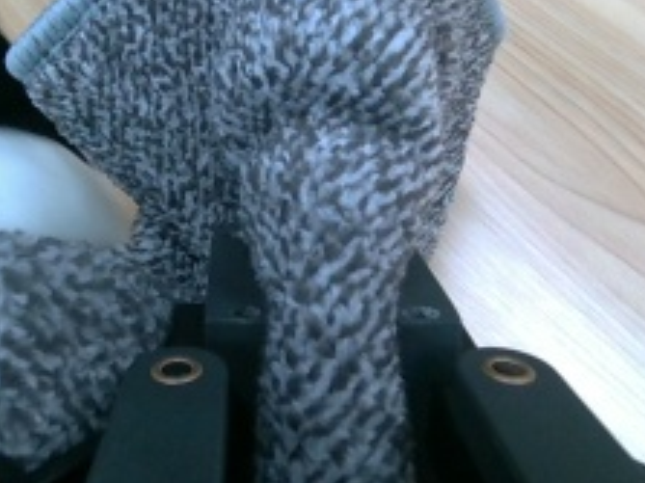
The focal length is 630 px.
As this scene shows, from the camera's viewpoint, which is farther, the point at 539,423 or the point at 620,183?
the point at 620,183

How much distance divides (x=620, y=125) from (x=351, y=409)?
0.139m

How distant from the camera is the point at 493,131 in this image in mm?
182

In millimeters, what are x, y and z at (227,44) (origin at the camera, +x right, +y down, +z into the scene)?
(-14, -28, 89)

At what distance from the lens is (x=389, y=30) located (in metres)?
0.085

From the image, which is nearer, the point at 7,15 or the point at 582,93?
the point at 582,93

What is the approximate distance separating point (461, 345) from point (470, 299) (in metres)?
0.092

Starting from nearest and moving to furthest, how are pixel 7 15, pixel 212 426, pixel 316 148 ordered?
pixel 212 426 → pixel 316 148 → pixel 7 15

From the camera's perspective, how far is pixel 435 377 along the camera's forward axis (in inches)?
3.14

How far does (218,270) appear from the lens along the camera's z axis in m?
0.088

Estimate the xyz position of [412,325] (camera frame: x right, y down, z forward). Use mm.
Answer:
(11, 10, 80)

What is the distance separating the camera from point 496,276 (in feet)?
0.563

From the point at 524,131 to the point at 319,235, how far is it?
0.391 ft

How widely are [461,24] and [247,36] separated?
0.040m

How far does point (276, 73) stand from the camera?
0.086 meters

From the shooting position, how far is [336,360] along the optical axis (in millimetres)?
75

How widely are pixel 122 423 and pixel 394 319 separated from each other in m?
0.036

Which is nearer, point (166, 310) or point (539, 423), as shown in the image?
point (539, 423)

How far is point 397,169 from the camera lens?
0.284 ft

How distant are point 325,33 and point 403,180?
22mm

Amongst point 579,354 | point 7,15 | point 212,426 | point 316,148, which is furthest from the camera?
point 7,15

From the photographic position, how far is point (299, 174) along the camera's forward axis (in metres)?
0.083

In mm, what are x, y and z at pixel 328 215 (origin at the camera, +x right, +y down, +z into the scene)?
(1, -3, 81)
